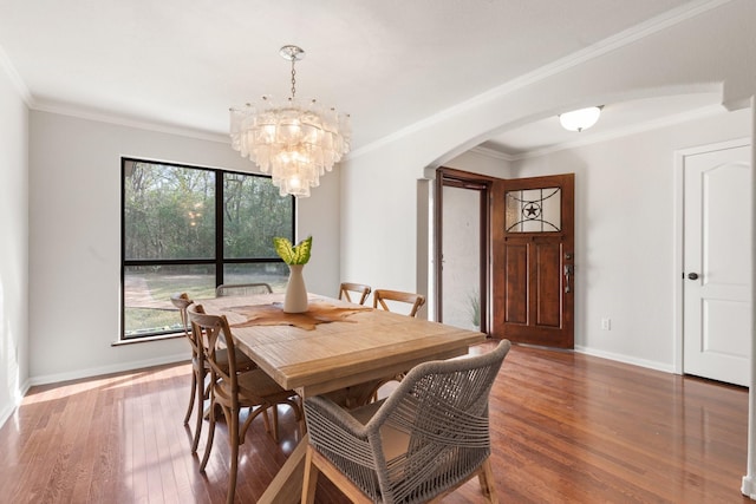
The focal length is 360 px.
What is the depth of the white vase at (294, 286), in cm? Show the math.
Edges: (296, 264), (295, 313)
True size ≈ 29.5 cm
Size in the image = √((296 - 295)² + (313 - 264)²) = 49 px
Distance = focal length · true size / size in the image = 360 · 29.5 / 49 = 216.7 cm
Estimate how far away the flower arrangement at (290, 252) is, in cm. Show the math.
Edges: (273, 245), (312, 245)
True size ≈ 22.6 cm
Size in the image = 312 - 273 = 39 px
Distance = focal length · true size / size in the image = 360 · 22.6 / 39 = 208.6 cm
